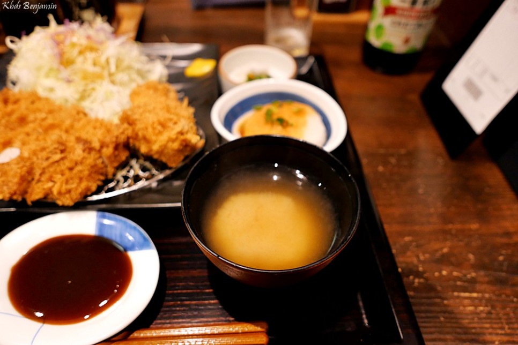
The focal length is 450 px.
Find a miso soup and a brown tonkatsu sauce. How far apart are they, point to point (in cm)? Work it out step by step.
Miso soup: pixel (268, 219), depth ≈ 28.1 cm
Brown tonkatsu sauce: pixel (69, 278), depth ≈ 26.6 cm
Offset across the image ≈ 12.2 cm
Depth offset = 28.1 - 26.6 = 1.5 cm
Total distance = √(offset across the image² + depth offset²) = √(12.2² + 1.5²) = 12.3 cm
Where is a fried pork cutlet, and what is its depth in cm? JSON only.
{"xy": [161, 123], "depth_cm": 32.9}
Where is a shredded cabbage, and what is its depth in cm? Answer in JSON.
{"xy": [81, 66], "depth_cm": 38.9}
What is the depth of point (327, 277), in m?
0.283
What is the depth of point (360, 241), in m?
0.300
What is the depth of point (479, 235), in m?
0.315
